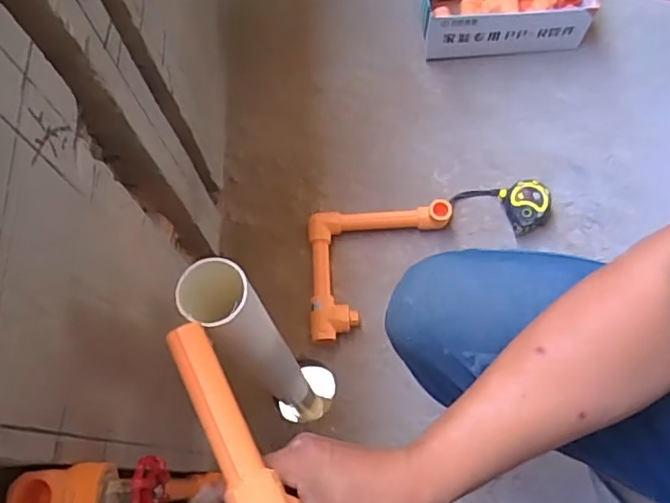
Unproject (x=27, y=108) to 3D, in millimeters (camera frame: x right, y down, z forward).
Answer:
(-199, -92, 388)

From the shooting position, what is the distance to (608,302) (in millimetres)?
385

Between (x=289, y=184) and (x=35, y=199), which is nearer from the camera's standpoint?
(x=35, y=199)

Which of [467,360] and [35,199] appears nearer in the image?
[35,199]

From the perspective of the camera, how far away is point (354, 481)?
1.264 feet

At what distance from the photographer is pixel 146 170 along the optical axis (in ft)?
2.14

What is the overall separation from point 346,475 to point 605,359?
0.621 ft

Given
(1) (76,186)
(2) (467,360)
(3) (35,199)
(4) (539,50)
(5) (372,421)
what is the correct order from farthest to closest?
(4) (539,50) → (5) (372,421) → (2) (467,360) → (1) (76,186) → (3) (35,199)

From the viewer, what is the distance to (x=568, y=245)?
0.90 metres

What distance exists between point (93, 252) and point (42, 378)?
11.7 centimetres

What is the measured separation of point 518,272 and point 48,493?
1.349ft

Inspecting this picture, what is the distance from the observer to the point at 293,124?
1.00 meters

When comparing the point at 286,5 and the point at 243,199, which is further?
the point at 286,5

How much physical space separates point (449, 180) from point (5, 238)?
71.7 centimetres

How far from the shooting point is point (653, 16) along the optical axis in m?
1.00

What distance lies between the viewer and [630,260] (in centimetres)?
39.2

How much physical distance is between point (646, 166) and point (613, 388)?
68.6cm

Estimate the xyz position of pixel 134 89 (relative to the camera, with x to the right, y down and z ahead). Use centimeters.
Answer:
(-19.7, -16.0, 58.8)

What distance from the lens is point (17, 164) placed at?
0.38 metres

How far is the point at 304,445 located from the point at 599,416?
0.20m

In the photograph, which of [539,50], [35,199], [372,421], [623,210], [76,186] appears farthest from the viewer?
[539,50]

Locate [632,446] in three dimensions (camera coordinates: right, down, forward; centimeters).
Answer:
(26.7, 17.5, 51.3)

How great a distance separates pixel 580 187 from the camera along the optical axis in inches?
36.80
